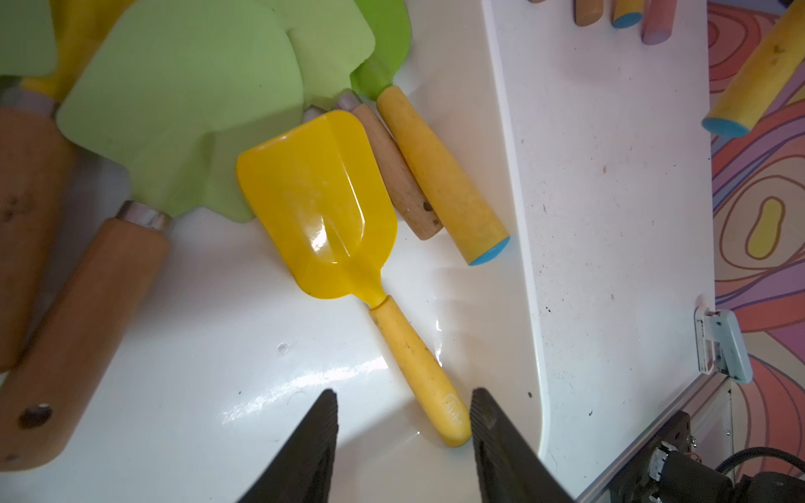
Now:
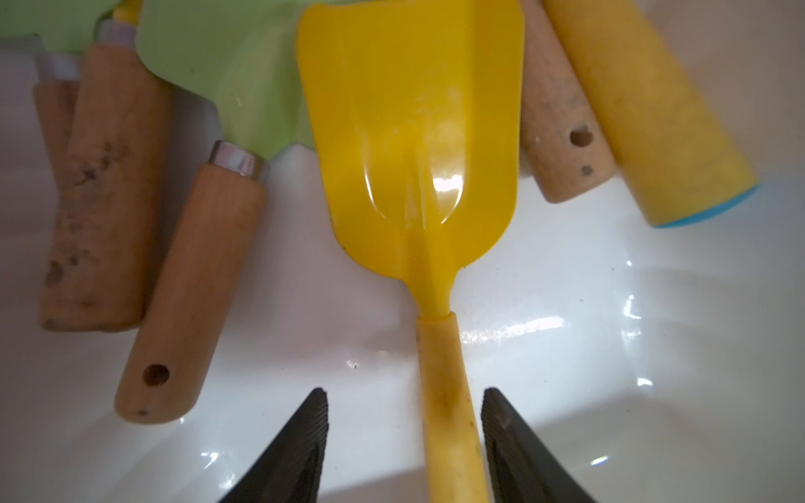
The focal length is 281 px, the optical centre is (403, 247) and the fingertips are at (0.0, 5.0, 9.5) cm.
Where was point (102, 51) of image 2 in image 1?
[17, 117]
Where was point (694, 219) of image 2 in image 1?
[485, 258]
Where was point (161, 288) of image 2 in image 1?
[51, 332]
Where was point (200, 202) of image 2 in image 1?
[108, 252]
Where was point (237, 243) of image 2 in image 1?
[142, 288]
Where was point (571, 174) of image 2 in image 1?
[428, 225]
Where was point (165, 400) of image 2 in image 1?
[41, 441]
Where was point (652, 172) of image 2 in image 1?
[461, 231]
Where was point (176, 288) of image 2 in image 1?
[71, 331]
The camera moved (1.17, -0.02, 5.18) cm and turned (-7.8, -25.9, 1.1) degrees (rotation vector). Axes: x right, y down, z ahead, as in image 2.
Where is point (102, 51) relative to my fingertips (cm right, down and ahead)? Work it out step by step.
Same point in image 1: (17, 117)
Lens distortion: small
Corrected for the turn = (17, 117) rotated by (7.8, 25.9, -1.1) degrees = (241, 127)
Parallax in x = 241 - 102 = 139 px
Pixels from centre = 241 - 403 = -162 px
Depth = (focal length * move right - pixels from centre * move ahead) / parallax = (281 * 1.17 - (-162) * 5.18) / 139 = (328.77 - (-839.16)) / 139 = 1167.93 / 139 = 8.4 cm
Right of the camera ~ -9.1 cm
Down from the camera ~ -5.5 cm
Offset = (right, down, depth) - fingertips = (-9.1, -5.5, 8.4) - (0.0, 5.0, 9.5) = (-9.1, -10.5, -1.1) cm
Between the fingers? no
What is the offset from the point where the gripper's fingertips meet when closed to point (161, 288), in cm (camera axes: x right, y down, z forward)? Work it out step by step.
Same point in image 1: (51, 332)
Lens distortion: small
Corrected for the turn = (51, 332) rotated by (7.8, 25.9, -1.1) degrees = (274, 275)
Parallax in x = 274 - 161 = 113 px
Pixels from centre = 274 - 403 = -129 px
Depth = (focal length * move right - pixels from centre * move ahead) / parallax = (281 * 1.17 - (-129) * 5.18) / 113 = (328.77 - (-668.22)) / 113 = 996.99 / 113 = 8.8 cm
Right of the camera = (x - centre x) * depth / focal length = (161 - 403) * 8.8 / 281 = -7.6 cm
Down from the camera = (y - centre y) * depth / focal length = (288 - 247) * 8.8 / 281 = 1.3 cm
Offset = (right, down, depth) - fingertips = (-7.6, 1.3, 8.8) - (0.0, 5.0, 9.5) = (-7.6, -3.7, -0.7) cm
Between the fingers? no
